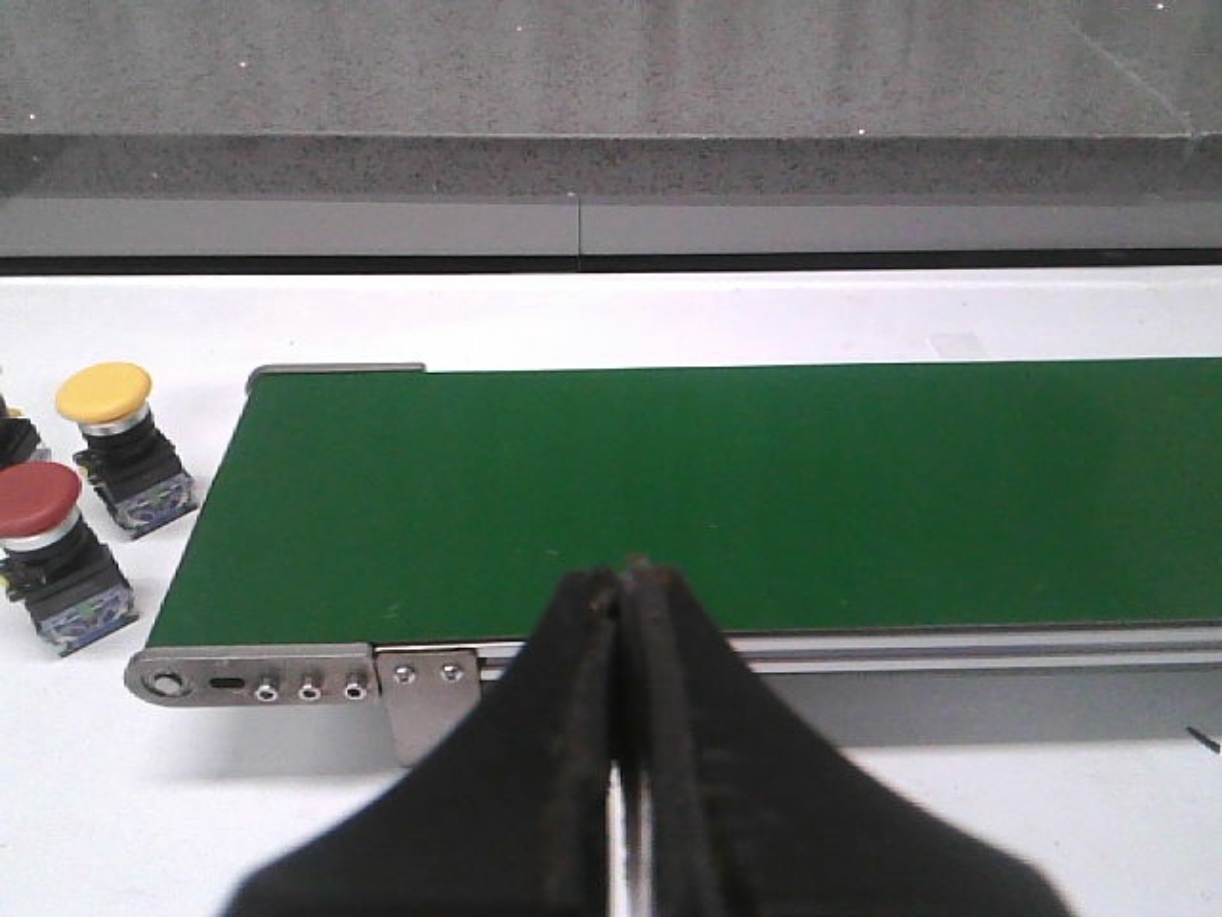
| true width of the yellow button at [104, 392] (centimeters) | 3.6 |
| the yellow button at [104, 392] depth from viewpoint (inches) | 15.8 |
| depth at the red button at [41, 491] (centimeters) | 35.7 |
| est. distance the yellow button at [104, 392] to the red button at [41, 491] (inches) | 2.4 |
